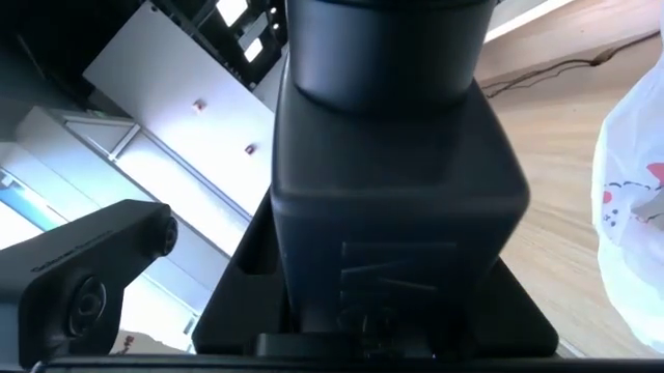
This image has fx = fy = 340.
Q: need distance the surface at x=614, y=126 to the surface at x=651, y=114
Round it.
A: 0.03 m
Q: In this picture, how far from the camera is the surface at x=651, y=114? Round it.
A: 0.26 m
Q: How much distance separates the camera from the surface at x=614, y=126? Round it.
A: 0.26 m
